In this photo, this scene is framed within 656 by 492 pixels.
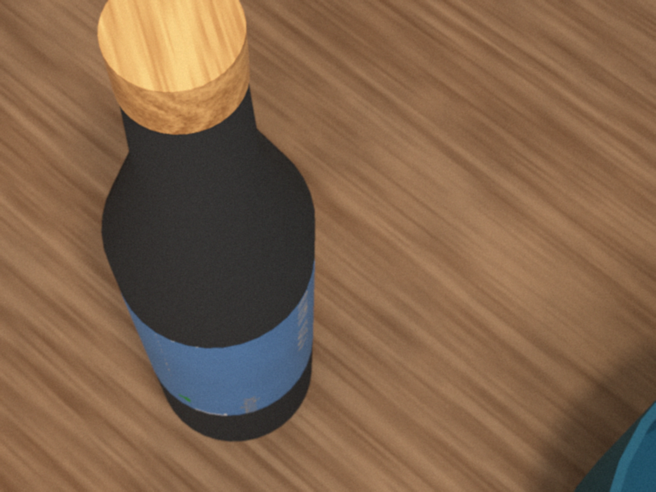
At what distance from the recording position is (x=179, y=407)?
400 millimetres

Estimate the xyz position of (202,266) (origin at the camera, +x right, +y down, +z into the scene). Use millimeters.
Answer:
(-32, 5, 278)

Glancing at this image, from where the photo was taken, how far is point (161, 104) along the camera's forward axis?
0.722 feet

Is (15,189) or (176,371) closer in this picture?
(176,371)

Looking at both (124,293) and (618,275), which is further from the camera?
(618,275)

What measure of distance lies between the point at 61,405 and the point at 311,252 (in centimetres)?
16.6

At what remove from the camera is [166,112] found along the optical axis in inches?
8.77

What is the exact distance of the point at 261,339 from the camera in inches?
12.59

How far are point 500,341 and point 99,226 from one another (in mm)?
172

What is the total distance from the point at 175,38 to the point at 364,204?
248mm

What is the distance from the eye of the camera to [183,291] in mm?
286

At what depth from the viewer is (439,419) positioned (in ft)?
1.40

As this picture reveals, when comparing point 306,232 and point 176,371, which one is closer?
point 306,232

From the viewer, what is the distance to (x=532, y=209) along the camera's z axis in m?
0.46

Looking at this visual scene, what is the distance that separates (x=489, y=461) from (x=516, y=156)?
135 millimetres

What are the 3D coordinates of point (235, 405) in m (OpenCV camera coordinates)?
(-0.032, 0.055, 0.373)

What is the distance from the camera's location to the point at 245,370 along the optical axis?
33.9 cm

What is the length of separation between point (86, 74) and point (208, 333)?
221mm

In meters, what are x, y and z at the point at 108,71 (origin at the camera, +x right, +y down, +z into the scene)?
(-0.045, -0.036, 0.223)

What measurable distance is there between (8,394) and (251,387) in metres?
0.12

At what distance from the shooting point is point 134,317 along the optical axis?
0.33m

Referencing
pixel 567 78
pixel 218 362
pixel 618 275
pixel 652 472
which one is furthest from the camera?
pixel 567 78

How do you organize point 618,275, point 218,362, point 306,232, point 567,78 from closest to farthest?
point 306,232
point 218,362
point 618,275
point 567,78
